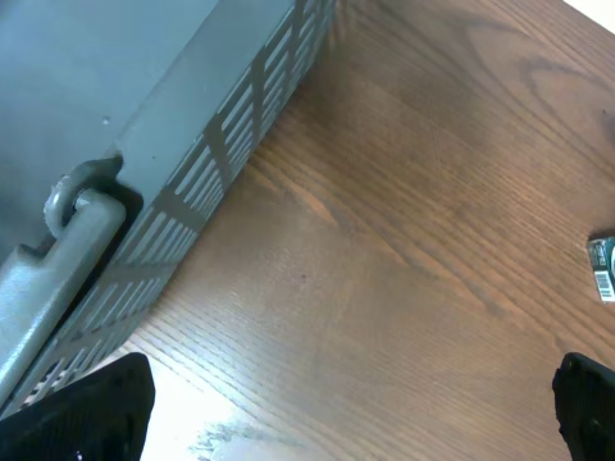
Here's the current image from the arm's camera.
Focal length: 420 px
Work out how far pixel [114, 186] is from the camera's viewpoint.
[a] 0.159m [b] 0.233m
[a]
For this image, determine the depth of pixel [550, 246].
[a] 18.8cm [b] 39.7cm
[b]
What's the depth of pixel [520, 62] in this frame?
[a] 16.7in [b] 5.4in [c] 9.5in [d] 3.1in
[a]
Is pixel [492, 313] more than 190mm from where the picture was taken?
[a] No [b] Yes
[b]
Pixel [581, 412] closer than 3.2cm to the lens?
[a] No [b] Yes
[a]
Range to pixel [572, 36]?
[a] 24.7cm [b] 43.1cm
[b]
